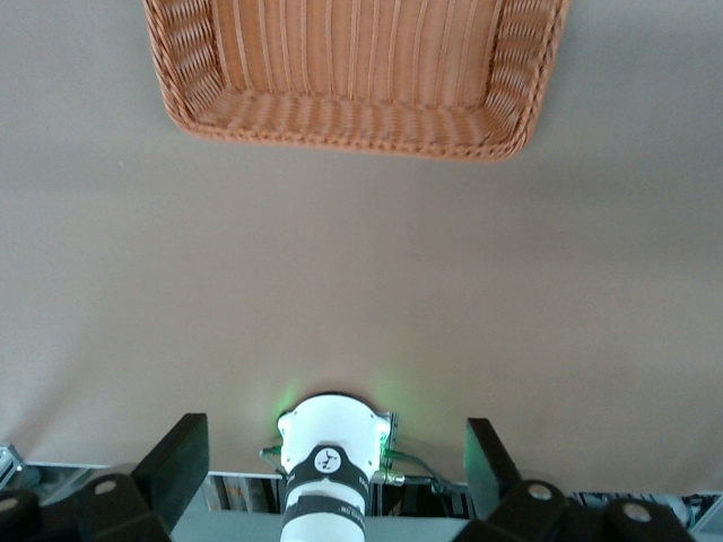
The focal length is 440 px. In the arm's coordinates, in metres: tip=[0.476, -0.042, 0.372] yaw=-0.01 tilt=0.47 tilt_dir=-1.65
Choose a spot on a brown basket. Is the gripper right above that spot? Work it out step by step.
Brown basket: at (425, 78)
Spot straight below the gripper: (364, 153)
Gap right in the image ≈ 0.062 m
Gap up in the image ≈ 0.077 m
Image right, in the arm's axes = (cos(yaw), sin(yaw)) = (cos(-0.01), sin(-0.01)) = (1.000, -0.010)
Image up, in the arm's axes = (-sin(yaw), cos(yaw)) = (0.010, 1.000)
Move = gap right * image right + gap up * image up = 0.062 * (1.000, -0.010) + 0.077 * (0.010, 1.000) = (0.063, 0.076) m
New position = tip + move = (0.476, -0.042) + (0.063, 0.076) = (0.539, 0.034) m
Length of the move = sqrt(0.063^2 + 0.076^2) = 0.099 m
Lined up (within 0.02 m)? 0.099 >= 0.02, so no
